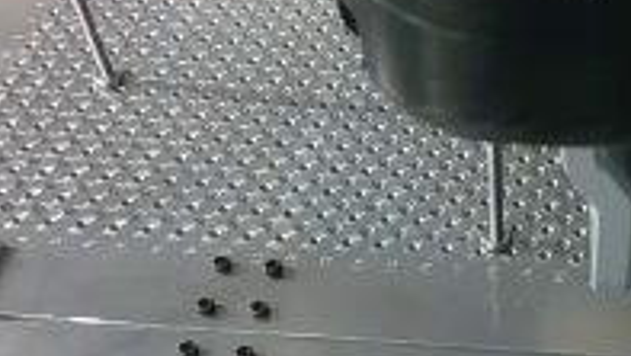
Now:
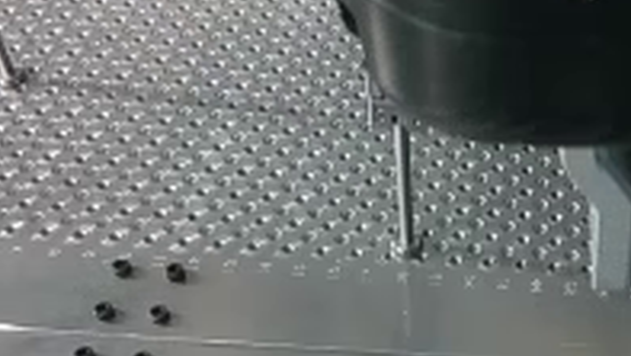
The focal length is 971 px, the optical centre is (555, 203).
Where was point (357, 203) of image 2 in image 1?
[446, 200]
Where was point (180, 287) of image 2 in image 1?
[279, 282]
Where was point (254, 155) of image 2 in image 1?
[346, 153]
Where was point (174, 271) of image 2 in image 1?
[272, 267]
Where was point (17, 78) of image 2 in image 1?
[116, 80]
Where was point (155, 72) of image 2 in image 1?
[248, 72]
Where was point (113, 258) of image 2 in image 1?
[213, 254]
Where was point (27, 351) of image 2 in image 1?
[133, 345]
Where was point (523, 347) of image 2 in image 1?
[616, 343]
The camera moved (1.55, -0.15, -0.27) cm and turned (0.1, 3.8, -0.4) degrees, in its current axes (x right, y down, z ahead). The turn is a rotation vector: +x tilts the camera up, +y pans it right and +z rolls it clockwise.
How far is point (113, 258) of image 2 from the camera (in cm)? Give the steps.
In image 1: (213, 254)
Lens distortion: small
Corrected for the turn = (213, 254) rotated by (-0.1, -3.8, 0.4) degrees = (138, 254)
Shift in x = 138 - 113 = 25 px
Pixels from centre = 138 - 555 = -417 px
Depth = (focal length · move right - pixels from centre · move ahead) / shift = (971 · 1.55 - (-417) · (-0.27)) / 25 = (1505.05 - 112.59) / 25 = 1392.46 / 25 = 55.7 cm
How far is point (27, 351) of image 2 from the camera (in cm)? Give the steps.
In image 1: (133, 345)
Lens distortion: small
Corrected for the turn = (133, 345) rotated by (-0.1, -3.8, 0.4) degrees = (53, 348)
Shift in x = 53 - 27 = 26 px
Pixels from centre = 53 - 555 = -502 px
Depth = (focal length · move right - pixels from centre · move ahead) / shift = (971 · 1.55 - (-502) · (-0.27)) / 26 = (1505.05 - 135.54) / 26 = 1369.51 / 26 = 52.7 cm
